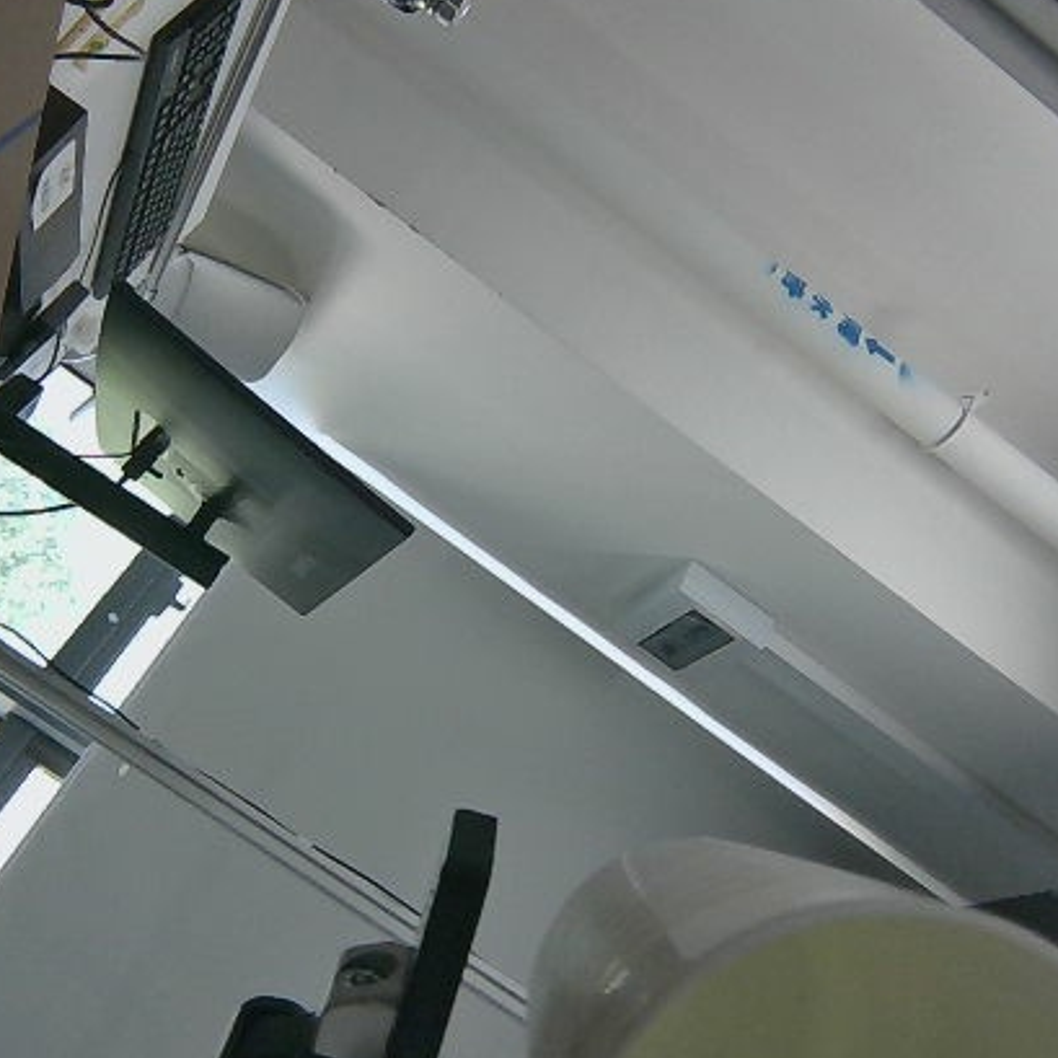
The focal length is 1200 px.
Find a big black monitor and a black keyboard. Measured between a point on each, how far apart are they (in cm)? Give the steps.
Big black monitor: pixel (249, 485), depth: about 111.2 cm
Black keyboard: pixel (187, 47), depth: about 114.2 cm
Difference across the image: about 42.1 cm
Depth difference = 114.2 - 111.2 = 3.0 cm
Total distance = sqrt(difference across the image^2 + depth difference^2) = sqrt(42.1^2 + 3.0^2) = 42.2 cm
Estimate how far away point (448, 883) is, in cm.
18.0
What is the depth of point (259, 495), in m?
1.12
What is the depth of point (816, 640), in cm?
270.8
